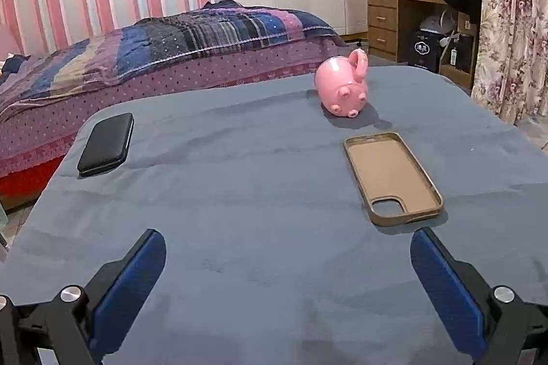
Query: how wide the pink pig-shaped mug at (339, 80) is?
Result: Around 3.1 inches
Query: Find the distance between the tan phone case at (387, 173) and the pink pig-shaped mug at (339, 80).
Result: Around 6.4 inches
Query: Checking: how far is the pink pig-shaped mug at (339, 80) from my camera right now?
Result: Around 16.5 inches
